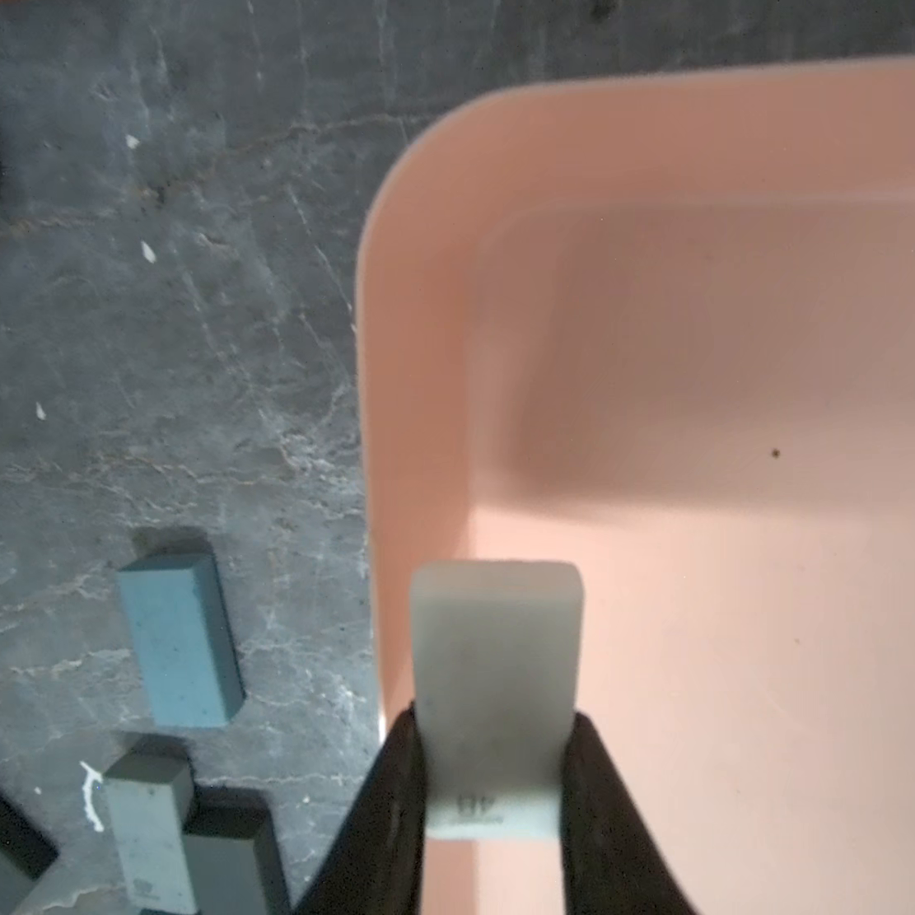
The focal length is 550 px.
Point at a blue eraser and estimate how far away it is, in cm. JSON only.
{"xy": [170, 587], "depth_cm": 14.9}
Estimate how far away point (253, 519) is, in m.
0.152
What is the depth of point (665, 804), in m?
0.141
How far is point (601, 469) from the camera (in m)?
0.129
